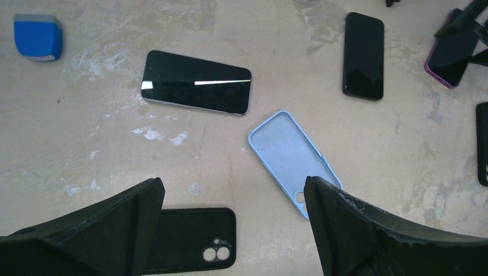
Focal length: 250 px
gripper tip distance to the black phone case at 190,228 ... 0.201 m
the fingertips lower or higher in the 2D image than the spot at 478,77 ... lower
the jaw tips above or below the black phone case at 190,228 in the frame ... above
